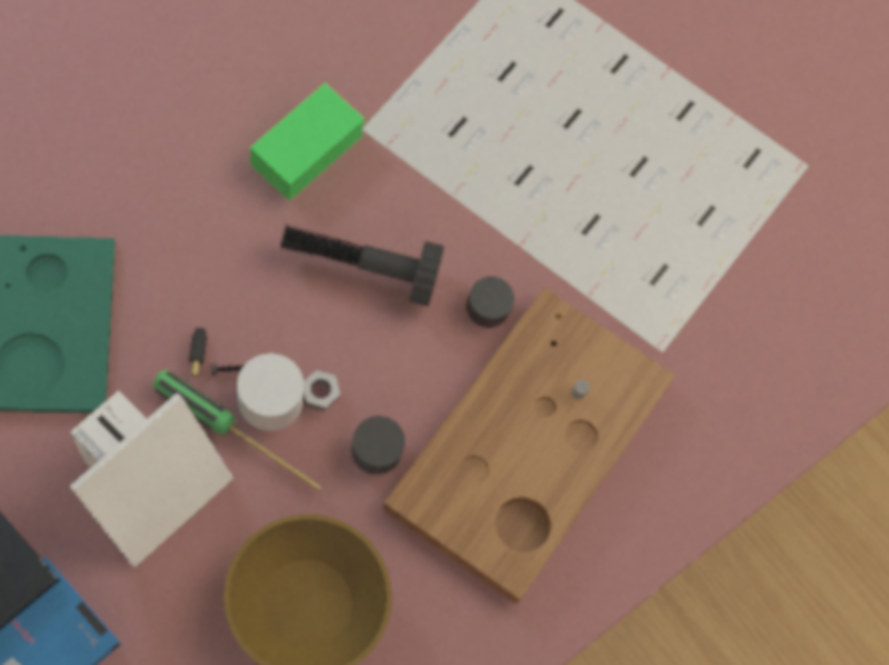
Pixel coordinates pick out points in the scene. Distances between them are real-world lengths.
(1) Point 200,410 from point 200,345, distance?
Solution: About 5.4cm.
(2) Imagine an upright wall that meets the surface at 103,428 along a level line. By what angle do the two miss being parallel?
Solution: About 90 deg.
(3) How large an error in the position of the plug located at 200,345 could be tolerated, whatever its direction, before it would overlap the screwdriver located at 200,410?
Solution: About 0.8cm.
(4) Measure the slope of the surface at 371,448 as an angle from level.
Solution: About 1 deg.
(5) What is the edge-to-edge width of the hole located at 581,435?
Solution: About 2.5cm.
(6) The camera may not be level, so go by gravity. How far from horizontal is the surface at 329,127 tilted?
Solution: About 0 deg.
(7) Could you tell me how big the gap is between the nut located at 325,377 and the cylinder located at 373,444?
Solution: About 2.8cm.
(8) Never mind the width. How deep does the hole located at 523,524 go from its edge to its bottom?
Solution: About 1.5cm.
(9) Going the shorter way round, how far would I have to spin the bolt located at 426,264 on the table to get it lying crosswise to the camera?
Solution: About 13 deg.
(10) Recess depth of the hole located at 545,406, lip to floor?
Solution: About 0.6cm.
